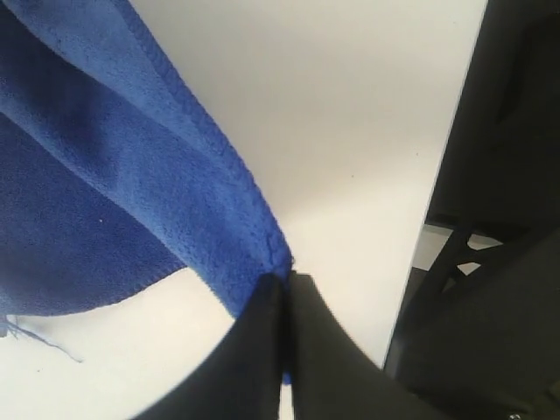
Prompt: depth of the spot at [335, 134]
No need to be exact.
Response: 27cm

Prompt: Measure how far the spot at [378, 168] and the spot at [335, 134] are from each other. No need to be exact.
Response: 3cm

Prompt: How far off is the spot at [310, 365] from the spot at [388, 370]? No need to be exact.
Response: 26cm

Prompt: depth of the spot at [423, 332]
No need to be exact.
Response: 29cm

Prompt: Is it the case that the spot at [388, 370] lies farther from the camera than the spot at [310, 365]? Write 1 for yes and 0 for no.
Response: 1

